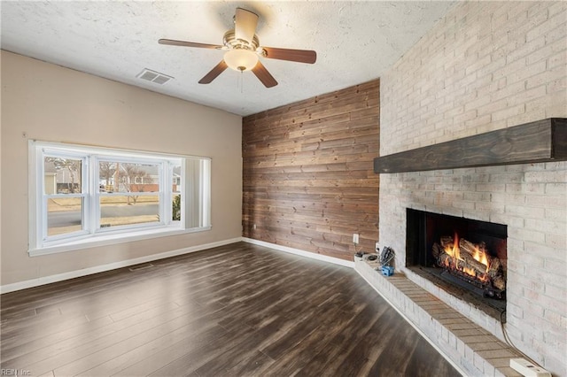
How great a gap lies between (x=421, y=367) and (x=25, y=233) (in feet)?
14.6

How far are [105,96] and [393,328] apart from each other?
187 inches

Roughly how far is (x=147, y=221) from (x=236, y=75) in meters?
3.21

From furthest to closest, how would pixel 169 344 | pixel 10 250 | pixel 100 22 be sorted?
pixel 10 250, pixel 100 22, pixel 169 344

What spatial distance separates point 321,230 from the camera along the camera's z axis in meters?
4.19

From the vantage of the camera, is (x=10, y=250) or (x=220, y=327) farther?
(x=10, y=250)

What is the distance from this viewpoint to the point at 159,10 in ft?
6.93

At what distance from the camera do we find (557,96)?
4.39 feet

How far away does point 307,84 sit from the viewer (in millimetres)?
3715

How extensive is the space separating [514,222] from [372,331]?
1.41 metres

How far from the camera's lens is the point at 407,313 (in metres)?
2.30

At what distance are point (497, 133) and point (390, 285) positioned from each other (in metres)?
1.91

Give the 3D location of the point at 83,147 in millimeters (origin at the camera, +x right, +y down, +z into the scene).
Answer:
(-2826, -583, 3293)

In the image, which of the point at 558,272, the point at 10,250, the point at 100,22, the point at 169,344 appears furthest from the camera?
the point at 10,250

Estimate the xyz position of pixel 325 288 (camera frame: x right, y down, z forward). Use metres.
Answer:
(0.54, 1.29, 2.99)

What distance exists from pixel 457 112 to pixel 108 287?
14.1 ft

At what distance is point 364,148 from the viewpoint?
3.66 meters

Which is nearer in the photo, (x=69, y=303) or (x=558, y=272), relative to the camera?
(x=558, y=272)

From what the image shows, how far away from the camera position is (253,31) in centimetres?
205

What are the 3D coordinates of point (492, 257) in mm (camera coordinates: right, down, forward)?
(1852, 609, 2066)

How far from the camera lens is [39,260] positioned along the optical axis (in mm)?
2998

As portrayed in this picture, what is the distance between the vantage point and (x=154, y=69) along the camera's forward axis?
3.22 meters
